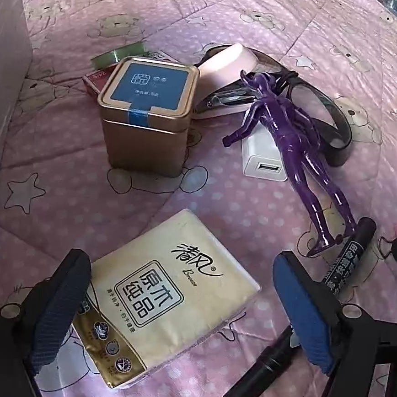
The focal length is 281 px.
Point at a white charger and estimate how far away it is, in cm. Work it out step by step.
Pixel: (263, 157)
Edges: (252, 131), (266, 180)
Size in the image = sqrt((266 - 252)^2 + (180 - 131)^2) = 51 px
True size: about 3.2 cm
Depth = focal length * true size / size in the image = 281 * 3.2 / 51 = 17.6 cm
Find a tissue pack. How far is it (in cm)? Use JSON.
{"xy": [169, 294], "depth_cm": 10.7}
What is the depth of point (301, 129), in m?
0.156
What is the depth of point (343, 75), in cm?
25.5
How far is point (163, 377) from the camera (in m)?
0.107
